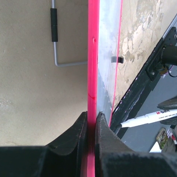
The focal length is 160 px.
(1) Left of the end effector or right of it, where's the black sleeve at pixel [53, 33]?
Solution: Left.
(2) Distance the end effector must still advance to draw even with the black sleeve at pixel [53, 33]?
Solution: 16.9 centimeters.
